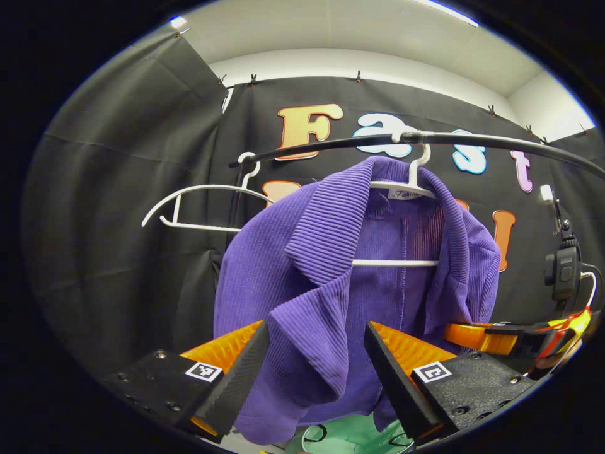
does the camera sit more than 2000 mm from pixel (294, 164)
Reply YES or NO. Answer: NO.
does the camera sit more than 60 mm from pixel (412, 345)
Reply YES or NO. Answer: YES.
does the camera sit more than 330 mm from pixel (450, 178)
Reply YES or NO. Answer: YES.
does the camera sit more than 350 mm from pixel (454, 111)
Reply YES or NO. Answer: YES.
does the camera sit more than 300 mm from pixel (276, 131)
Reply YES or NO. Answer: YES.
